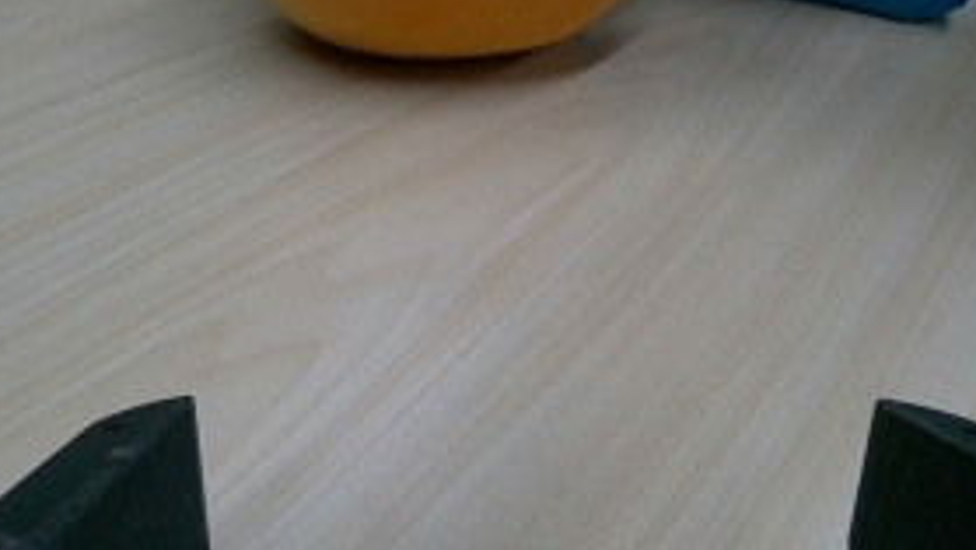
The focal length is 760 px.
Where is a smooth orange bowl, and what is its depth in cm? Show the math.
Pixel: (407, 8)
Edge pixels: (281, 10), (603, 10)
Size in the image = 603 - 281 = 322 px
Real size ≈ 10.7 cm
Depth = focal length · real size / size in the image = 760 · 10.7 / 322 = 25.3 cm
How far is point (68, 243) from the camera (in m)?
0.196
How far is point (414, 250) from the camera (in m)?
0.204
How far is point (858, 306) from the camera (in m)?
0.201
